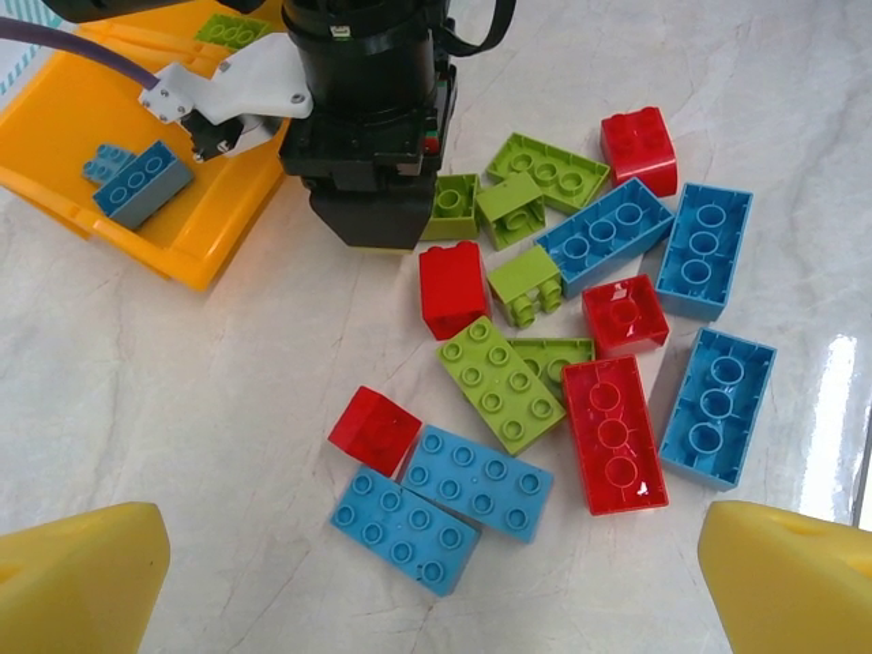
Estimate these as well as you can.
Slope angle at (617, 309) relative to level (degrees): 5 deg
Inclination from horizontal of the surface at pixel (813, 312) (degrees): 0 deg
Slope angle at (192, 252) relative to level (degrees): 48 deg
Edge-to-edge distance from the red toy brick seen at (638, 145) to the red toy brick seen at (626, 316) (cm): 6.0 centimetres
